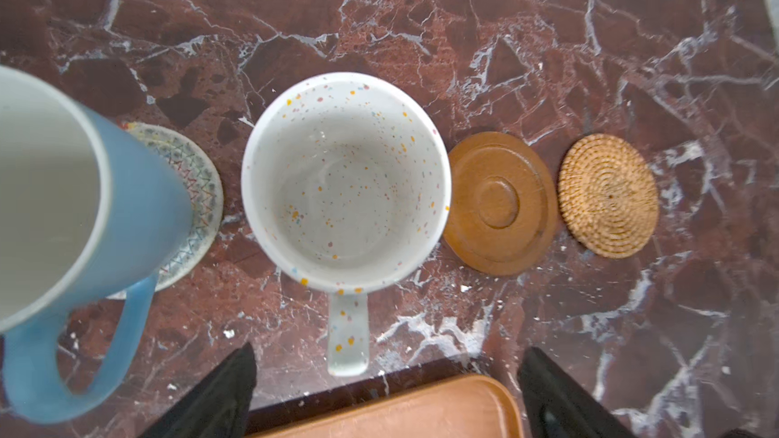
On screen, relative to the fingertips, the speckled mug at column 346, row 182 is higher.
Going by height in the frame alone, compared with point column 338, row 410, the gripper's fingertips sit higher.
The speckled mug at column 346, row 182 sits 6 in from the gripper's fingertips.
